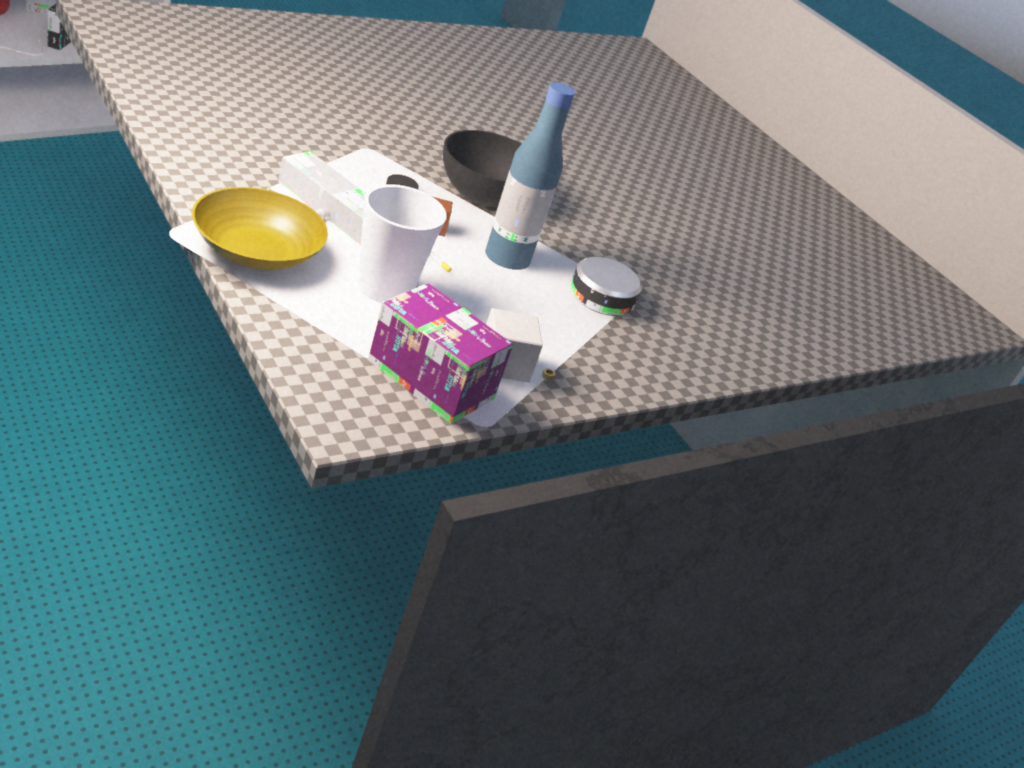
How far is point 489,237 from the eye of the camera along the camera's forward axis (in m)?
1.365

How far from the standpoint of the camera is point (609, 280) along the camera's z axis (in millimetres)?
1338

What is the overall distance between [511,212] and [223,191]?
33.7cm

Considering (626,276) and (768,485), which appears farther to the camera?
(626,276)

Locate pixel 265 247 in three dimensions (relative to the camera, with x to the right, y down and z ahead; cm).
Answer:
(-28.0, -15.5, 124.0)

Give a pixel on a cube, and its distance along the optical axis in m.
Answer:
(521,340), 1.151 m

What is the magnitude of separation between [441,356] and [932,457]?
0.518 metres

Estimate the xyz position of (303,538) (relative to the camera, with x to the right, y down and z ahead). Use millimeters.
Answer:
(-338, 250, 1771)

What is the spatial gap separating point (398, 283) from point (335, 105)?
0.494 meters

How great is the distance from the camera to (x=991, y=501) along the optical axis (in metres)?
1.313

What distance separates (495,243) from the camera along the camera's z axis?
135.1 centimetres

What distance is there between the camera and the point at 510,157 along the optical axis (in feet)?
4.990

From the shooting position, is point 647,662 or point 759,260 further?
point 759,260

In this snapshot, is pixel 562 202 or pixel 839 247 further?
pixel 839 247

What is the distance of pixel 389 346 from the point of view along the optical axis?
1110 millimetres

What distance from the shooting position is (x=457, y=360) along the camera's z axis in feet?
3.471

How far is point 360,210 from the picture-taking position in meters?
1.299

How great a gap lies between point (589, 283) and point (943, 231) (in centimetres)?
70.7
